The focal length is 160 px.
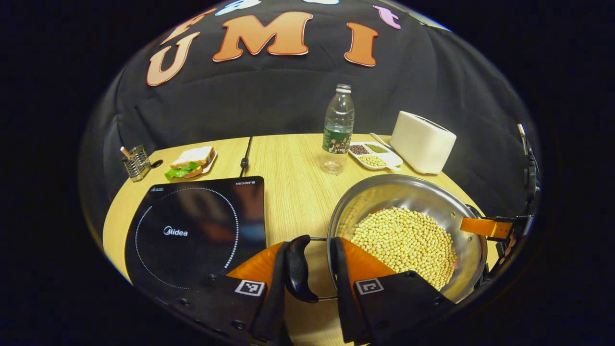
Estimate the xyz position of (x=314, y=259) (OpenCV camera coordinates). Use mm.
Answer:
(11, 126, 174)

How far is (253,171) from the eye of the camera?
34.0cm

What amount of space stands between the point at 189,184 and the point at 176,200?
0.044 meters

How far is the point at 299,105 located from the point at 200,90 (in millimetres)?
392

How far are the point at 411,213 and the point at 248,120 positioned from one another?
0.590m

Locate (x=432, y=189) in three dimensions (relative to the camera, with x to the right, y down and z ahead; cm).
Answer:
(22.7, 3.1, 20.8)

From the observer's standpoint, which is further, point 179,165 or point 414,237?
point 179,165

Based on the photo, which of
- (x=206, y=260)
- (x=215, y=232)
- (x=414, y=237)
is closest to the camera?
(x=206, y=260)

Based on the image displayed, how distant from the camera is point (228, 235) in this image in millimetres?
145

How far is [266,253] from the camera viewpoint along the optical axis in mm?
114

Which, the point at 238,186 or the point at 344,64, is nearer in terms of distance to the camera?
the point at 238,186

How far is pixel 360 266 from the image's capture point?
86mm

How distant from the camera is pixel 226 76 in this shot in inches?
14.50

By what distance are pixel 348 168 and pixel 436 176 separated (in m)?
0.314

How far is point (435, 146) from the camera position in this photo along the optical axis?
27.9 cm

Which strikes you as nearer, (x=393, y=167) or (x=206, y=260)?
(x=206, y=260)

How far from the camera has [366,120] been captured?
0.583m

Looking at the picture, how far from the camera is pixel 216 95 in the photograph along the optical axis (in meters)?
0.411

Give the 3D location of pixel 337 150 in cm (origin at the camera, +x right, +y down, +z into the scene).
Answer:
(6.2, -5.4, 29.8)

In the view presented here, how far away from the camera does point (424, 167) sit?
331 mm

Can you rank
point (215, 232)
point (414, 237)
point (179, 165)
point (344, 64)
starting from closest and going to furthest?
point (215, 232), point (414, 237), point (179, 165), point (344, 64)

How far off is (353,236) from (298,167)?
225 millimetres

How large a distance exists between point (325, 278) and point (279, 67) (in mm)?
622
